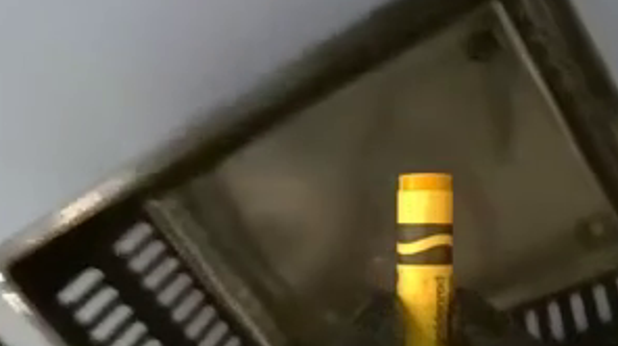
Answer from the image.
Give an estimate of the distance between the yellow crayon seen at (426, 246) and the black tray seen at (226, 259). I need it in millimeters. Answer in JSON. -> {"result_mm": 137}
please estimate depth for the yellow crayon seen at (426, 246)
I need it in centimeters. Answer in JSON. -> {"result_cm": 9.8}
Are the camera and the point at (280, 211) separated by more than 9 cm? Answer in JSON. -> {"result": true}
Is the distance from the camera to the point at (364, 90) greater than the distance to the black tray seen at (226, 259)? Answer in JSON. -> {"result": false}
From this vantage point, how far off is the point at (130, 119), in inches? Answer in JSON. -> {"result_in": 8.3}
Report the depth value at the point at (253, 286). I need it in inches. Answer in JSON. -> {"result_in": 9.0}
